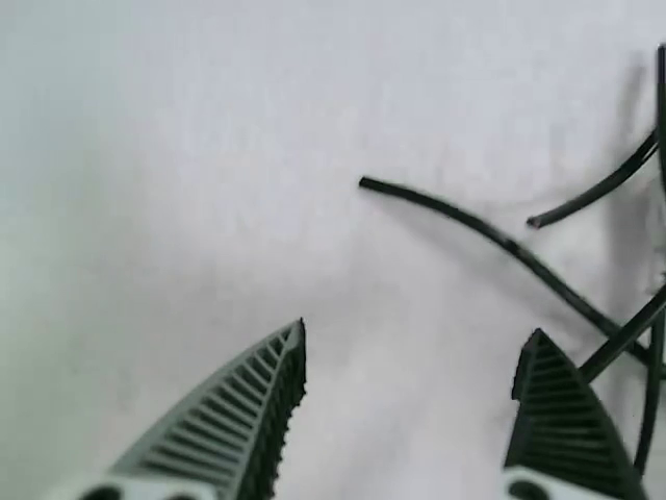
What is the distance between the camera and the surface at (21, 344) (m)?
0.187 meters
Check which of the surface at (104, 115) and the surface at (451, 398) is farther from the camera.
the surface at (104, 115)
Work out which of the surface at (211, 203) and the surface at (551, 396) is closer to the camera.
the surface at (551, 396)
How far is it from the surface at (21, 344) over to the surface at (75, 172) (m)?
0.072 meters
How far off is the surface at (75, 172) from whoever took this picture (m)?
0.191 meters
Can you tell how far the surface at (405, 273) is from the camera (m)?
0.171 meters
